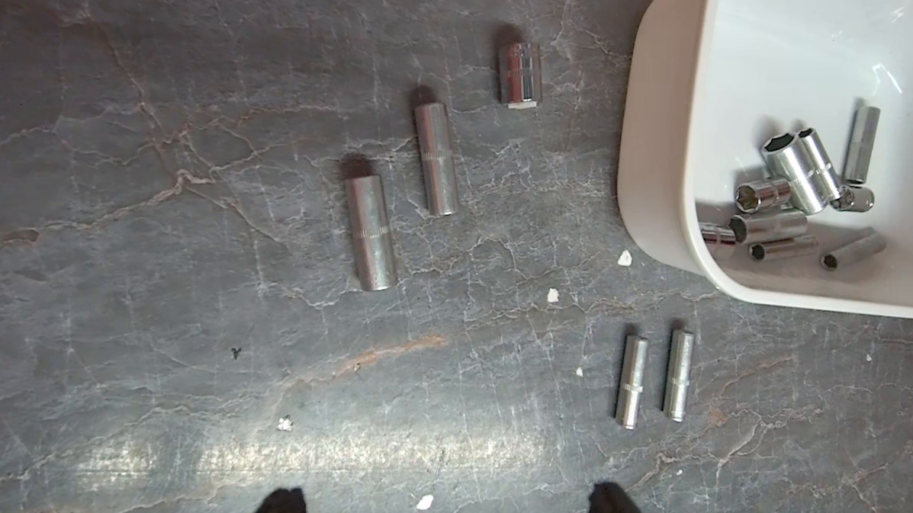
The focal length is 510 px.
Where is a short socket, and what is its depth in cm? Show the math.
Location: (757, 196)
Endpoints: (735, 200), (791, 190)
Size in pixels = √((791 - 735)² + (200 - 190)²) = 57 px
Physical size ≈ 3.2 cm
Distance = focal length · physical size / size in pixels = 510 · 3.2 / 57 = 28.6 cm
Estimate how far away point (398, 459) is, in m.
0.248
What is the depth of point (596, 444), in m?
0.285
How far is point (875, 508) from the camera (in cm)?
36.8
